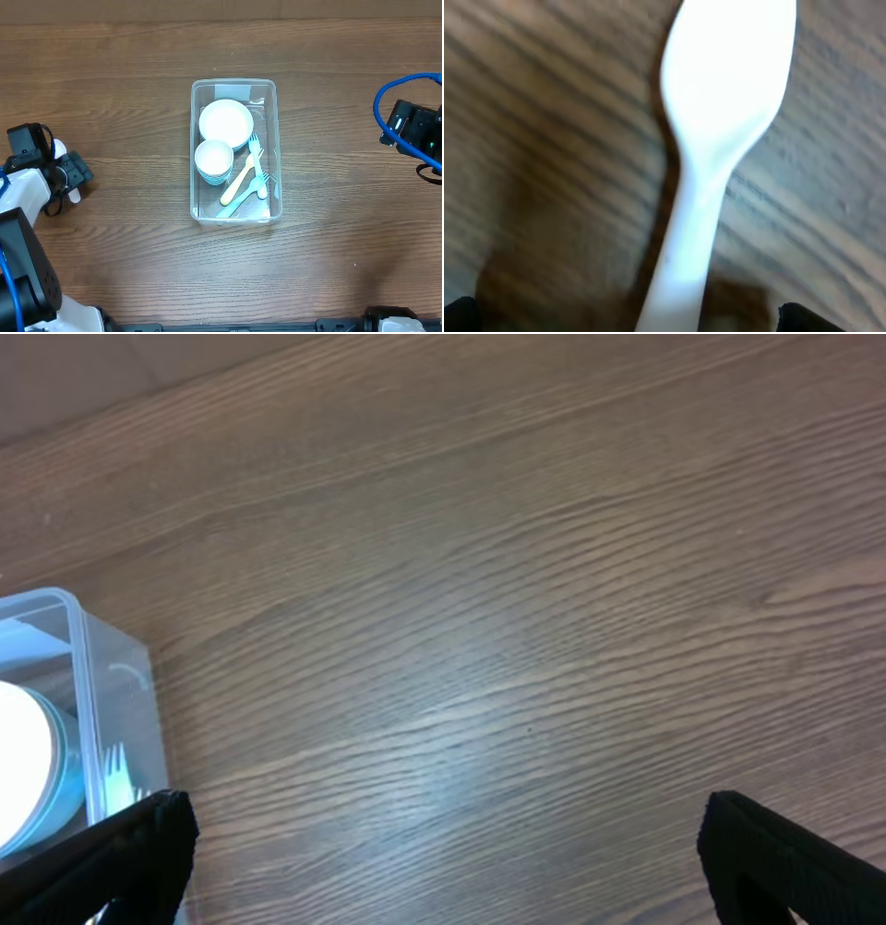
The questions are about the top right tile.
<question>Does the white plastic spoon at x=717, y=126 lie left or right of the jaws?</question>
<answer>right</answer>
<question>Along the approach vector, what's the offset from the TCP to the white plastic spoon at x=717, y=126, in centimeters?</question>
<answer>2.0 centimeters</answer>
